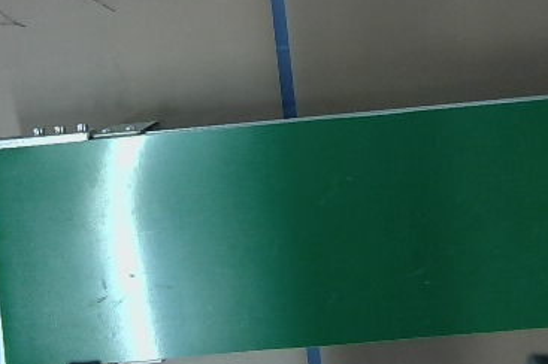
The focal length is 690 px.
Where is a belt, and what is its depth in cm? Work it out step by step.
Pixel: (372, 228)
Edge pixels: (350, 115), (371, 341)
Size in pixels = √((371 - 350)² + (341 - 115)²) = 227 px
True size ≈ 14.9 cm
Depth = focal length · true size / size in pixels = 690 · 14.9 / 227 = 45.3 cm
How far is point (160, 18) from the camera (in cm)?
50.9
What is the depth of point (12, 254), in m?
0.45
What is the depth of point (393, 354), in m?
0.52
